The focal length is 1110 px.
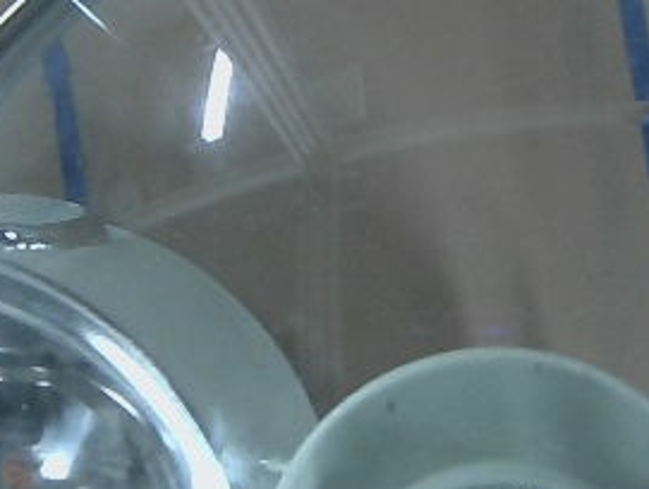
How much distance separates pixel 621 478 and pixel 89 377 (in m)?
0.151

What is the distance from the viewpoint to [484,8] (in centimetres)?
44.6

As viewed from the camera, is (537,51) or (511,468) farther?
(537,51)

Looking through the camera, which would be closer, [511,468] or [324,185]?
[511,468]

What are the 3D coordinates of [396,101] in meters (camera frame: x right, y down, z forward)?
(0.029, -0.058, 0.452)

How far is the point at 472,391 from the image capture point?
0.160 metres

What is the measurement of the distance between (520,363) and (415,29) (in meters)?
0.307

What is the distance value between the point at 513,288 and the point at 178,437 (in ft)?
0.665

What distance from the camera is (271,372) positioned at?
1.026 ft

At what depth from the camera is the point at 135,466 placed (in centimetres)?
27.8

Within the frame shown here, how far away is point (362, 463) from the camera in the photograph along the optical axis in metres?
0.156

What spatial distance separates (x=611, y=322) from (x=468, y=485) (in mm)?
318

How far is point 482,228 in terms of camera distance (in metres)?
0.451

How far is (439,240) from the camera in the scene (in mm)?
452

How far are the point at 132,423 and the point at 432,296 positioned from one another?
19.9cm

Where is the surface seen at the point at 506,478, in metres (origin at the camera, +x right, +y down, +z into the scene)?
(0.023, 0.030, 0.143)

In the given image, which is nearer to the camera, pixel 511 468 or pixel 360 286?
pixel 511 468

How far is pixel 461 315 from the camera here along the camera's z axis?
0.452 meters

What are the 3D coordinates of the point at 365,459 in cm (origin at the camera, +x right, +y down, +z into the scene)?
(0.6, 3.0, 15.7)

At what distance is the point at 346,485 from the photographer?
0.155m

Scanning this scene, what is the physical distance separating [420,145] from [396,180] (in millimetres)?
18
